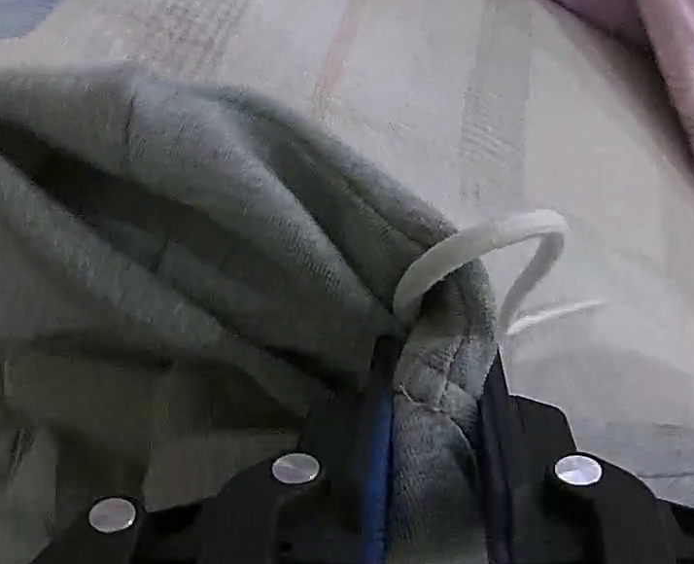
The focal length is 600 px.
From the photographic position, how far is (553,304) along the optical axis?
36.1cm

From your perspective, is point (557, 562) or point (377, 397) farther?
point (377, 397)

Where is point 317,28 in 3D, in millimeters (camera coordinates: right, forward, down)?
(-24, 371, -168)

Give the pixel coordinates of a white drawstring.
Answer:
[484, 248]

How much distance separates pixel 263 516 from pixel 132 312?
0.232 ft

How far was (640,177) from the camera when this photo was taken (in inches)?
18.37

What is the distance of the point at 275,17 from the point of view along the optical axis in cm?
35.5

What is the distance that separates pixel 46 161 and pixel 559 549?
0.128 m

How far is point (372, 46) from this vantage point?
1.277 feet

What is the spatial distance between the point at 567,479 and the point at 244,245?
75 mm

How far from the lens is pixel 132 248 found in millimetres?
125

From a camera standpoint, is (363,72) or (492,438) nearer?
(492,438)

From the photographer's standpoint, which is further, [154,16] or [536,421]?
[154,16]

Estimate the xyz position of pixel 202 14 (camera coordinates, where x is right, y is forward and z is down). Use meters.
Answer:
(-0.092, 0.323, -0.157)

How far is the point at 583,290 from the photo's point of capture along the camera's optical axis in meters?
0.379

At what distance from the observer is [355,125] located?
0.352m

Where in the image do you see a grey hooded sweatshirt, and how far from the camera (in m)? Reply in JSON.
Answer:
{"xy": [163, 259], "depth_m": 0.125}

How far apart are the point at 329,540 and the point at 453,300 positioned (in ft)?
0.169

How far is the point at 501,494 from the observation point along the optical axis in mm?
78
